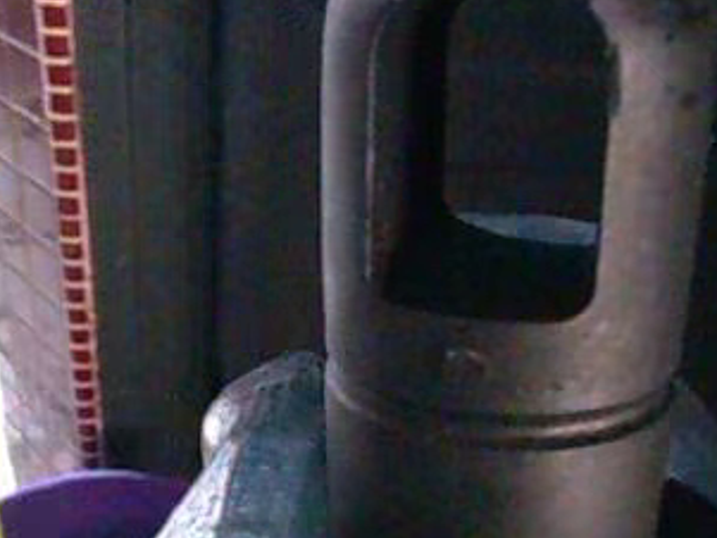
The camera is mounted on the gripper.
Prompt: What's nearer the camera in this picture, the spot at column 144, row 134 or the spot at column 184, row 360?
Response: The spot at column 144, row 134

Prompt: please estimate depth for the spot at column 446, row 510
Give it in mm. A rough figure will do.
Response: About 60 millimeters

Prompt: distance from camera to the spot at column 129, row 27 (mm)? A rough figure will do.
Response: About 674 millimeters

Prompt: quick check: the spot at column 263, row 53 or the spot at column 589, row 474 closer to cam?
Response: The spot at column 589, row 474

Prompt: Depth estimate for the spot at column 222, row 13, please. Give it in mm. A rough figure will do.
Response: About 689 millimeters

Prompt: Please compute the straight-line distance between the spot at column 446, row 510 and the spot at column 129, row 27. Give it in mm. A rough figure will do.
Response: About 659 millimeters

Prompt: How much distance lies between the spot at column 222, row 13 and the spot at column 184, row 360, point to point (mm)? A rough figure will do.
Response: About 307 millimeters

